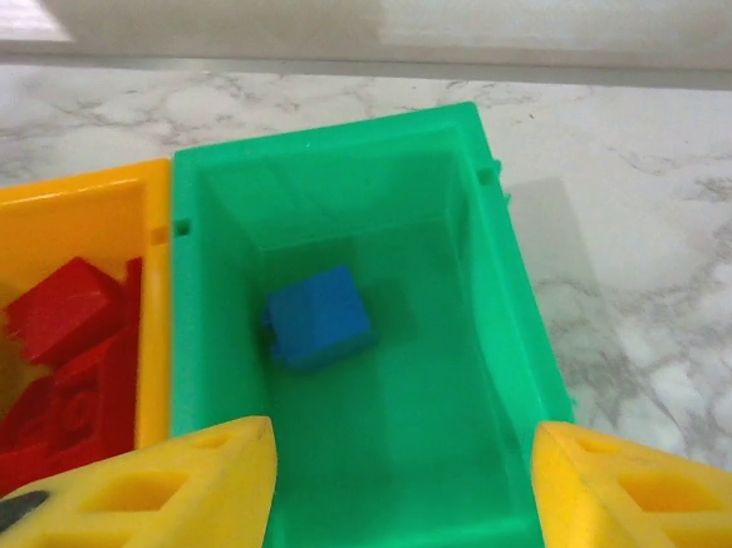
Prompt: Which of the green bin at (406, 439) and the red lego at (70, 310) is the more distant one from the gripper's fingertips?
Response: The red lego

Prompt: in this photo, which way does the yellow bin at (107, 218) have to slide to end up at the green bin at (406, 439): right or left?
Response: Right

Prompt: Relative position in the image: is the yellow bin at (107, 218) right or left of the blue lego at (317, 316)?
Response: Left

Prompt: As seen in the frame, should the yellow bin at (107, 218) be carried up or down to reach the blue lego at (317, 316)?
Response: Down

